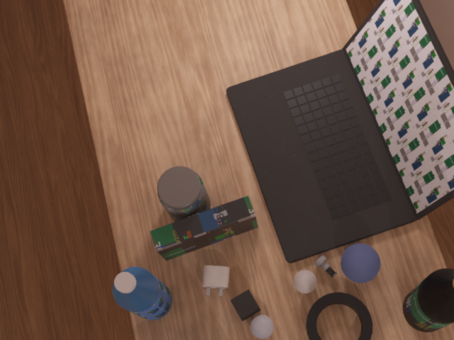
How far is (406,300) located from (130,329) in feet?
2.978

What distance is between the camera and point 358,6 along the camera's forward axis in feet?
6.702

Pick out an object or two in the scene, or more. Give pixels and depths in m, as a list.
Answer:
- laptop [353, 134]: 1.251 m
- bolt [325, 265]: 1.175 m

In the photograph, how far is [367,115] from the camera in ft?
4.133

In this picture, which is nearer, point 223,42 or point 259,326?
point 259,326

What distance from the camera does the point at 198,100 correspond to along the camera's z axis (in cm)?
131.5

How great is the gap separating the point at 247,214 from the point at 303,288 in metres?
0.159

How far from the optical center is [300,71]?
1.300m

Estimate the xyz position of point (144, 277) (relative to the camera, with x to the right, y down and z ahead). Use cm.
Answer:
(-12.7, 16.5, 104.4)

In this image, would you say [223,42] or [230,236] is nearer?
[230,236]

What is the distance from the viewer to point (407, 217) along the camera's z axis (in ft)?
3.914

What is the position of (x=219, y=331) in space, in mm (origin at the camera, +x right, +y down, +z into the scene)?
(-13, 279, 1175)

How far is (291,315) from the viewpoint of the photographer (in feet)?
3.844

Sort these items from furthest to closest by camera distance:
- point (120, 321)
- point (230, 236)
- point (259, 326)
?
point (120, 321), point (230, 236), point (259, 326)

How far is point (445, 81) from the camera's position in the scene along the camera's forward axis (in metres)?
1.067

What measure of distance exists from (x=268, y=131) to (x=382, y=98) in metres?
0.215

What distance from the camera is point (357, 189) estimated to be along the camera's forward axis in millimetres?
1217

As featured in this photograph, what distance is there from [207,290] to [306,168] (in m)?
0.283
